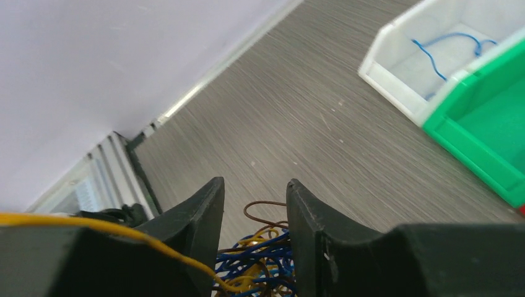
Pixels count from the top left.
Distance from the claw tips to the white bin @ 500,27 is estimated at 412 millimeters.
